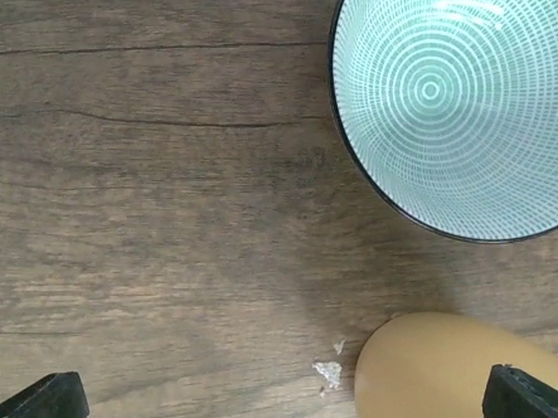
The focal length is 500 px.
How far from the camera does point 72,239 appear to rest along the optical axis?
20.2cm

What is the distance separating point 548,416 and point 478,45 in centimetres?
15.9

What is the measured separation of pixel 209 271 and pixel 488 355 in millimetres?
113

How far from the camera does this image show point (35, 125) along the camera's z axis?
0.641 feet

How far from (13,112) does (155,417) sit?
0.141m

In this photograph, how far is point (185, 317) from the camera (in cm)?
21.2

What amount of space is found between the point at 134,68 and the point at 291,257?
0.330 ft

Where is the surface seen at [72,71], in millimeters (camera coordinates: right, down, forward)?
(-81, -54, 195)

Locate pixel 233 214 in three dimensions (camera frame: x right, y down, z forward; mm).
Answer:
(-19, 2, 209)

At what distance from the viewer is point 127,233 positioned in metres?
0.205

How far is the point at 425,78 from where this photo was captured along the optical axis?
0.649 ft

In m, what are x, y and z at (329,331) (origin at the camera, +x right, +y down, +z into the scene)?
(0.023, 0.055, 0.220)

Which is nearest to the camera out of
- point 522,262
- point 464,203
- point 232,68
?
point 464,203

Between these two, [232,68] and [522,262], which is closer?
[232,68]

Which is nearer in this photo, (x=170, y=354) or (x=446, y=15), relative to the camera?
(x=446, y=15)

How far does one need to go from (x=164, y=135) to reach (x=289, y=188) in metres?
0.056

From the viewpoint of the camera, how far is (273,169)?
0.208 m

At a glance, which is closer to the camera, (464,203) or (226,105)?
(464,203)

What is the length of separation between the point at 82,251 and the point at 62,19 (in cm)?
9.2

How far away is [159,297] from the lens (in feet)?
0.686

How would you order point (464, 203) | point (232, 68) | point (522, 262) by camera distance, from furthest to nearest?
1. point (522, 262)
2. point (232, 68)
3. point (464, 203)

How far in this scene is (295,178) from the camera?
21.0 centimetres

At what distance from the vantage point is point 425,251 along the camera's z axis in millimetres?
220
